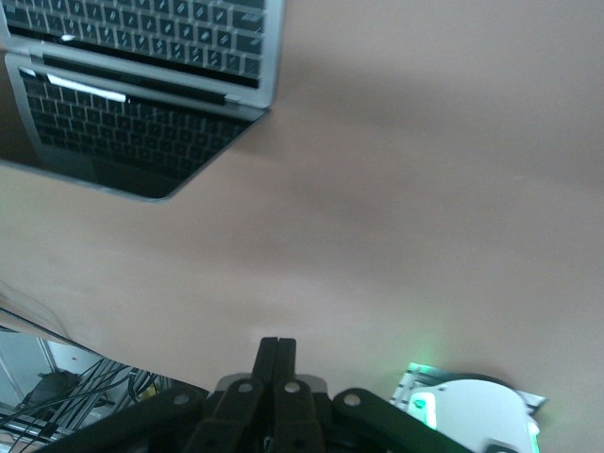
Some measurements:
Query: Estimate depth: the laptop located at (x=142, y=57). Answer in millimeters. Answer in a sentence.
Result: Seen from the camera, the laptop located at (x=142, y=57) lies at a depth of 362 mm.
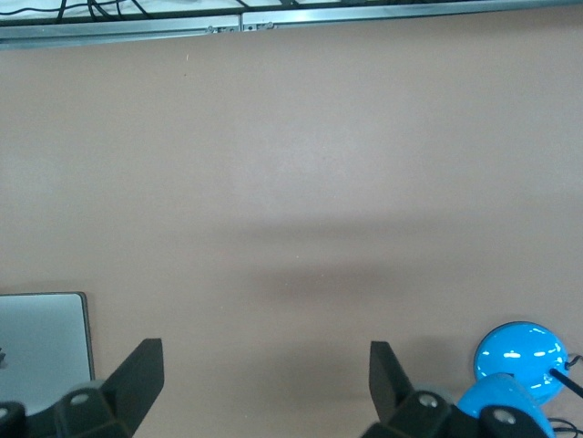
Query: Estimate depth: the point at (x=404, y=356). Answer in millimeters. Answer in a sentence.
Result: Seen from the camera, the point at (x=404, y=356) lies at a depth of 563 mm.
